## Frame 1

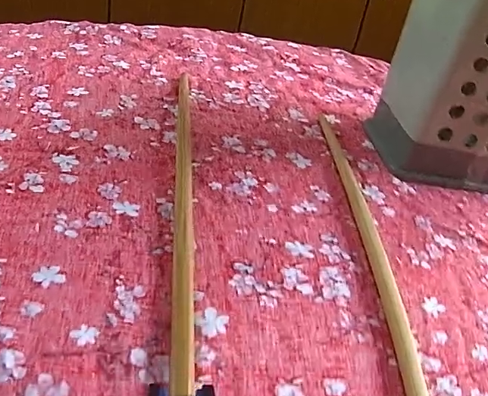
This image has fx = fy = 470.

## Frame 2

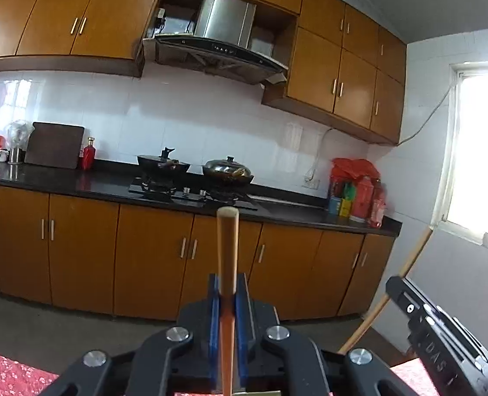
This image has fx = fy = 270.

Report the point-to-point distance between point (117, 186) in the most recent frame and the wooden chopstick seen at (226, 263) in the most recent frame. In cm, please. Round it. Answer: 139
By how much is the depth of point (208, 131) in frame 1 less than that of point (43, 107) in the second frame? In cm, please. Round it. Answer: 116
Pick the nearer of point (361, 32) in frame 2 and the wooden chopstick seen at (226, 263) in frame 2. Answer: wooden chopstick seen at (226, 263) in frame 2
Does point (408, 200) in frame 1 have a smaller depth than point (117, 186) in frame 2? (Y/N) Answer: Y.
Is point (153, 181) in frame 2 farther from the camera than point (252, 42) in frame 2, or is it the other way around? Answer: point (252, 42) in frame 2
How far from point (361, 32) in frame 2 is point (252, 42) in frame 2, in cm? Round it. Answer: 86
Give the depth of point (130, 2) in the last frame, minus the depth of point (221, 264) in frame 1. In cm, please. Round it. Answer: 97
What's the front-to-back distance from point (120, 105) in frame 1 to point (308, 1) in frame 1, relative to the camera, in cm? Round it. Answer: 105
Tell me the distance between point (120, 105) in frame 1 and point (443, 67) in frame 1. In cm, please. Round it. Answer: 16
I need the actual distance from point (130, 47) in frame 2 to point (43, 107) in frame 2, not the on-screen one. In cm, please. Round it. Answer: 80
